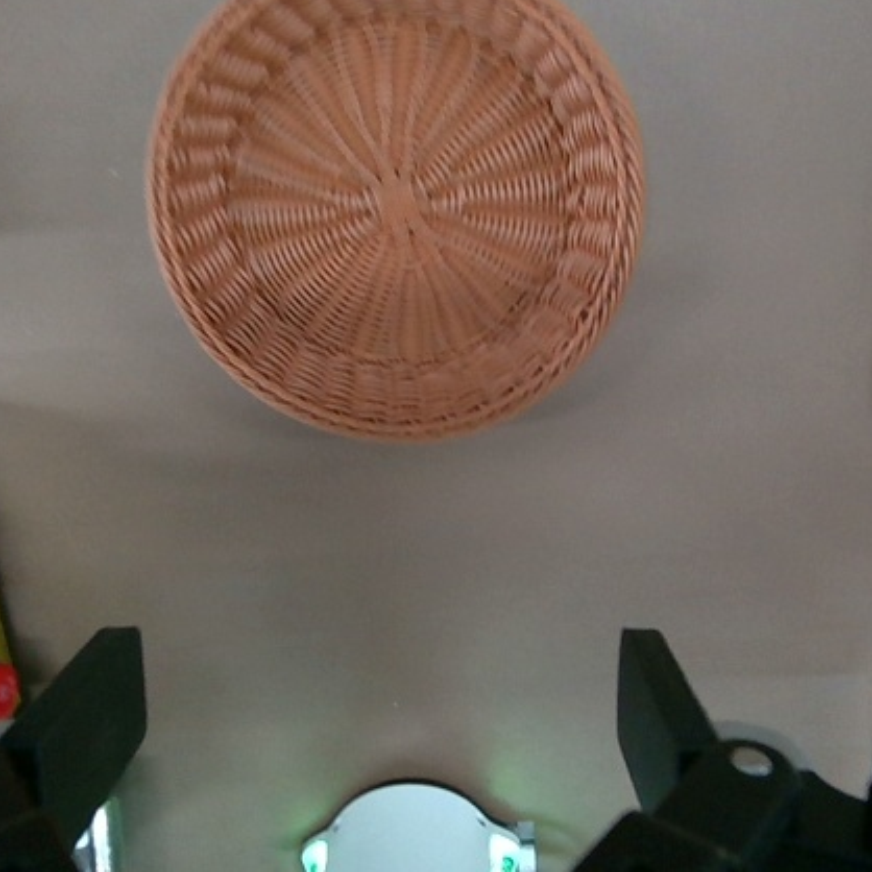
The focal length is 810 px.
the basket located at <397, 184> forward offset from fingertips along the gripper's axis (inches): 15
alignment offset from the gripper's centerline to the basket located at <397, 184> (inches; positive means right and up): [-1, 5]
